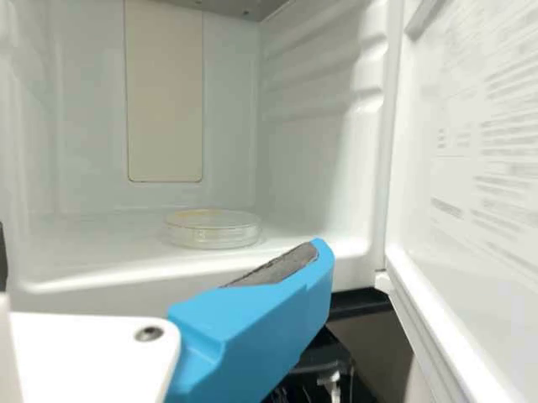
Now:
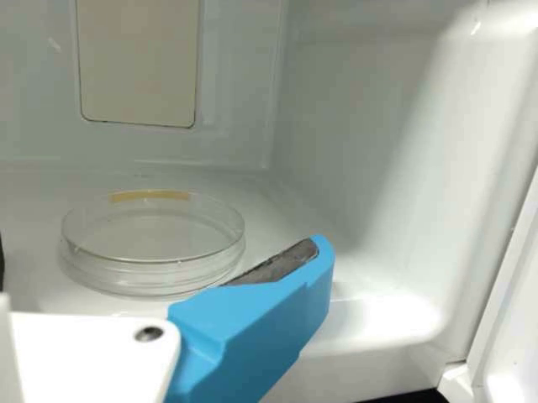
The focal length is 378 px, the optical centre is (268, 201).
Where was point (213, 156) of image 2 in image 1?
[216, 199]
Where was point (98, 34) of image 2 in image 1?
[139, 126]
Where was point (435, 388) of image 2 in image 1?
[373, 286]
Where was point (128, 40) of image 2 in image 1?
[158, 128]
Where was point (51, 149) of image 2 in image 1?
[106, 204]
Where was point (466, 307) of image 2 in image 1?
[378, 235]
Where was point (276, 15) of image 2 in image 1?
[250, 106]
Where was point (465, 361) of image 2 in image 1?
[385, 269]
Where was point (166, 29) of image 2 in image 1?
[182, 119]
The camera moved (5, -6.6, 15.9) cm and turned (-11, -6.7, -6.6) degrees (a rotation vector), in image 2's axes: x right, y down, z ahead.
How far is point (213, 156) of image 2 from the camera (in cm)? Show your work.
Match in image 1: (216, 199)
Lens distortion: small
With the camera's turn undone = (216, 199) rotated by (11, 6.7, 6.6) degrees = (265, 122)
Shift in x = 265 - 213 = 52 px
Pixels from centre = 265 - 268 = -3 px
Depth = (focal length * move right - pixels from centre * move ahead) / shift = (378 * 5 - (-3) * 15.9) / 52 = (1890 - (-47.7)) / 52 = 1937.7 / 52 = 37.3 cm
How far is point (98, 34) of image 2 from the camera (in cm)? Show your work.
Match in image 1: (139, 126)
Lens distortion: small
With the camera's turn undone = (139, 126) rotated by (11, 6.7, 6.6) degrees = (194, 38)
Shift in x = 194 - 98 = 96 px
Pixels from centre = 194 - 268 = -74 px
Depth = (focal length * move right - pixels from centre * move ahead) / shift = (378 * 5 - (-74) * 15.9) / 96 = (1890 - (-1176.6)) / 96 = 3066.6 / 96 = 31.9 cm
